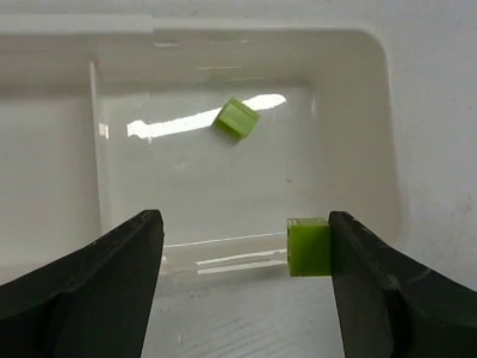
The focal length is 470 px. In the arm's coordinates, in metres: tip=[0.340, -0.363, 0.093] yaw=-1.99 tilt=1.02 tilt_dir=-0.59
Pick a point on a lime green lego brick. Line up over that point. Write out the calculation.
Lime green lego brick: pixel (308, 234)
Where the gripper would land: (214, 220)
Error right in the image ≈ 0.016 m
Error up in the image ≈ -0.005 m
Image right, in the arm's axes = (cos(yaw), sin(yaw)) = (cos(-1.99), sin(-1.99)) = (-0.407, -0.913)
Image up, in the arm's axes = (-sin(yaw), cos(yaw)) = (0.913, -0.407)
Move = error right · image right + error up · image up = 0.016 · (-0.407, -0.913) + (-0.005) · (0.913, -0.407) = (-0.011, -0.013) m
New position = tip + move = (0.340, -0.363) + (-0.011, -0.013) = (0.329, -0.376) m
Length of the move = √((-0.011)² + (-0.013)²) = 0.017 m
Already lined up (within 0.02 m)? 0.017 < 0.02, so yes
